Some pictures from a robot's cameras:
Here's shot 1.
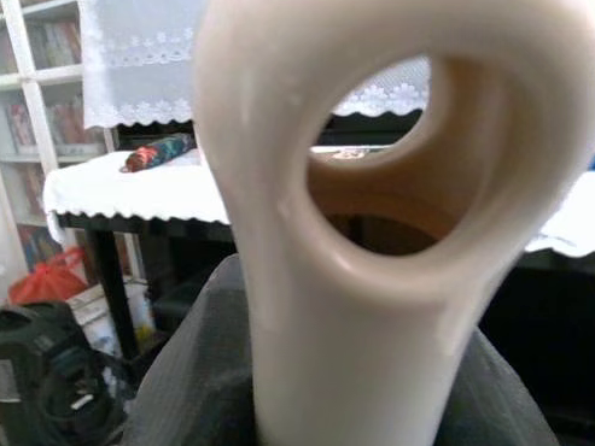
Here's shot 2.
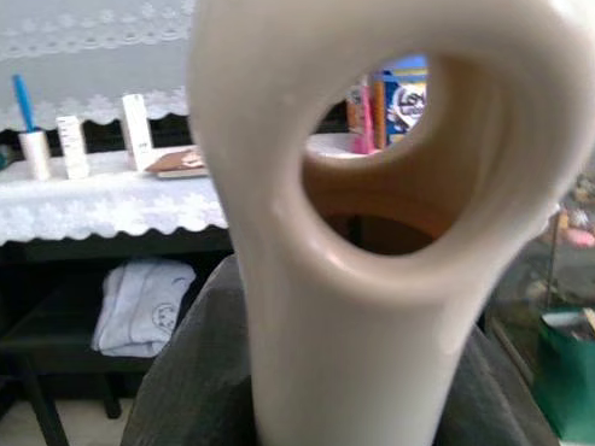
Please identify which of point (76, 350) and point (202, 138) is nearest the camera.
Should be point (202, 138).

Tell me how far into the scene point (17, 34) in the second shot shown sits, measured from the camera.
I'd estimate 1.033 m.

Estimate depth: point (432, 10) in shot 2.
About 0.047 m.

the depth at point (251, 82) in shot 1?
About 0.049 m from the camera.

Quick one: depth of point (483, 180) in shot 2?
0.062 m, roughly.

